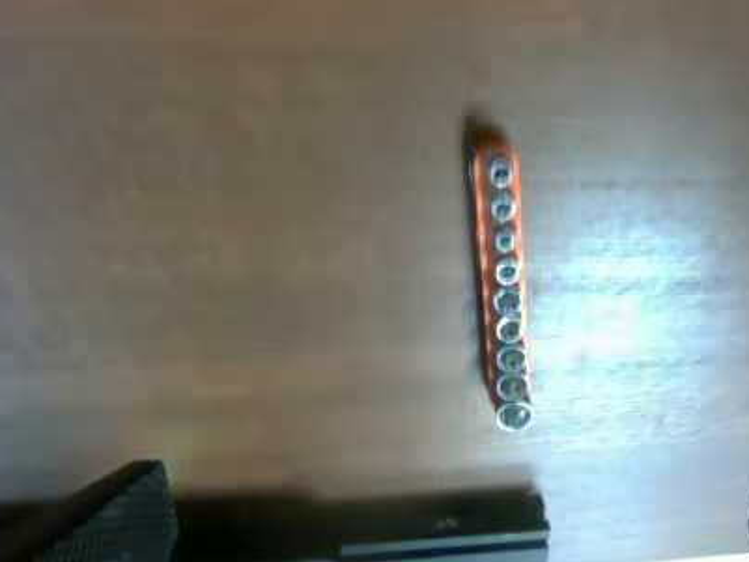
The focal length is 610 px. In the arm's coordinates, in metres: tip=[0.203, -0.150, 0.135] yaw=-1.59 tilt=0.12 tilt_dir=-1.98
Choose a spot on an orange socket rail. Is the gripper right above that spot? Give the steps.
Orange socket rail: at (495, 185)
Where the gripper would land: (415, 183)
Gap right in the picture ≈ 0.027 m
Gap up in the picture ≈ 0.005 m
Picture right, in the arm's axes = (cos(yaw), sin(yaw)) = (cos(-1.59), sin(-1.59)) = (-0.019, -1.000)
Picture up, in the arm's axes = (-sin(yaw), cos(yaw)) = (1.000, -0.019)
Move = gap right · picture right + gap up · picture up = 0.027 · (-0.019, -1.000) + 0.005 · (1.000, -0.019) = (0.004, -0.027) m
New position = tip + move = (0.203, -0.150) + (0.004, -0.027) = (0.207, -0.177) m
Length of the move = √(0.004² + (-0.027)²) = 0.027 m
Lined up (within 0.02 m)? 0.027 ≥ 0.02, so no
